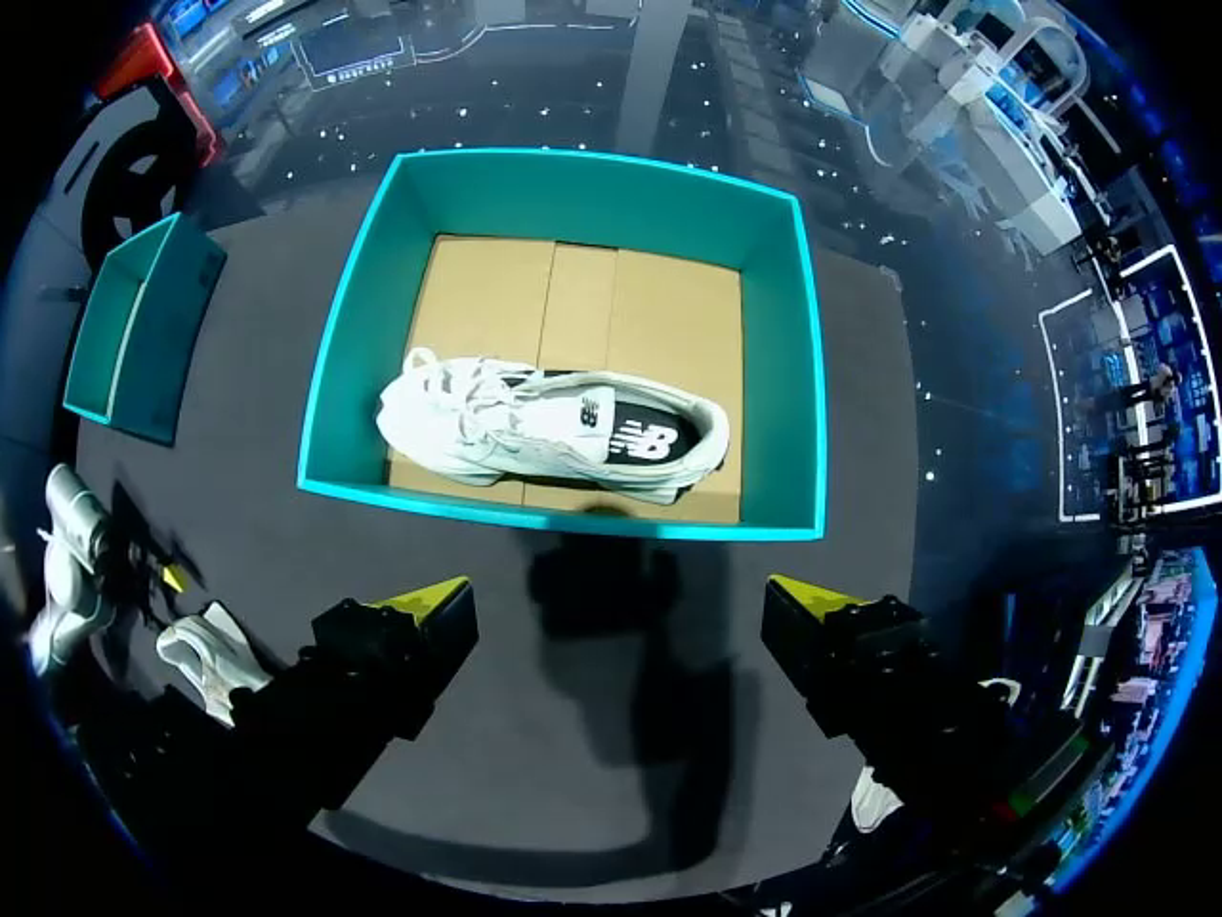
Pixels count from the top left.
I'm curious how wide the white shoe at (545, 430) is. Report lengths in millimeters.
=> 76 mm
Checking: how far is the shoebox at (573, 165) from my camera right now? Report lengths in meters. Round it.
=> 0.29 m
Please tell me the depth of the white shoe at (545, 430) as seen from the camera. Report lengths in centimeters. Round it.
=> 28 cm
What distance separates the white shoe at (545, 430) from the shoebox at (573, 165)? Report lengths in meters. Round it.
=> 0.23 m
